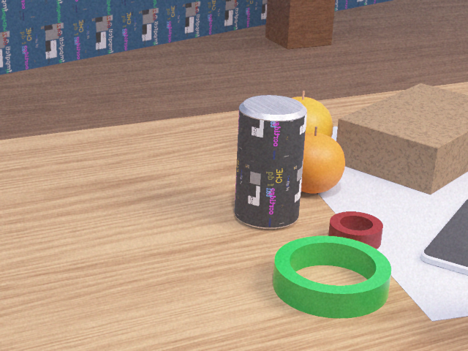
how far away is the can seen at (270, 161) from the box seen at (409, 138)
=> Around 8.0 inches.
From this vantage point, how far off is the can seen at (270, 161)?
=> Around 33.0 inches.
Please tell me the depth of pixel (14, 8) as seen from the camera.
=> Around 131.6 inches.
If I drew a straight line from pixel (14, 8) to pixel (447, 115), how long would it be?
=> Around 102.8 inches.
